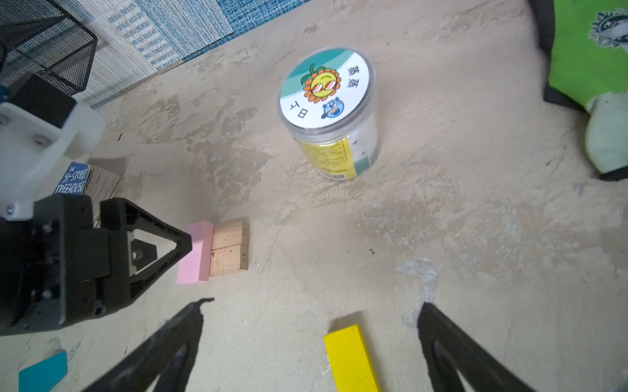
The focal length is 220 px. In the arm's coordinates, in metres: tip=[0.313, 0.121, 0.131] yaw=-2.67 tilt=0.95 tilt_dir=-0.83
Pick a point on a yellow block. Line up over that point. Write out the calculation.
Yellow block: pixel (347, 351)
Going straight down, the gripper lands at: (354, 310)
Offset right in the image ≈ -0.006 m
Offset up in the image ≈ -0.027 m
Image right, in the arm's axes = (cos(yaw), sin(yaw)) = (cos(-2.67), sin(-2.67)) = (-0.891, -0.454)
Image up, in the arm's axes = (-sin(yaw), cos(yaw)) = (0.454, -0.891)
Move = offset right × image right + offset up × image up = -0.006 × (-0.891, -0.454) + (-0.027) × (0.454, -0.891) = (-0.007, 0.027) m
New position = tip + move = (0.313, 0.121) + (-0.007, 0.027) = (0.306, 0.148) m
Length of the move = √((-0.007)² + 0.027²) = 0.028 m
Lined up to begin with (within 0.02 m)? 0.028 ≥ 0.02, so no
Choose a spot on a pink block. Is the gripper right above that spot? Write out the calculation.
Pink block: pixel (193, 272)
Going straight down, the gripper lands at: (354, 310)
Offset right in the image ≈ -0.158 m
Offset up in the image ≈ 0.033 m
Image right, in the arm's axes = (cos(yaw), sin(yaw)) = (cos(-2.67), sin(-2.67)) = (-0.891, -0.454)
Image up, in the arm's axes = (-sin(yaw), cos(yaw)) = (0.454, -0.891)
Move = offset right × image right + offset up × image up = -0.158 × (-0.891, -0.454) + 0.033 × (0.454, -0.891) = (0.156, 0.042) m
New position = tip + move = (0.313, 0.121) + (0.156, 0.042) = (0.469, 0.163) m
Length of the move = √(0.156² + 0.042²) = 0.162 m
Lined up (within 0.02 m)? 0.162 ≥ 0.02, so no
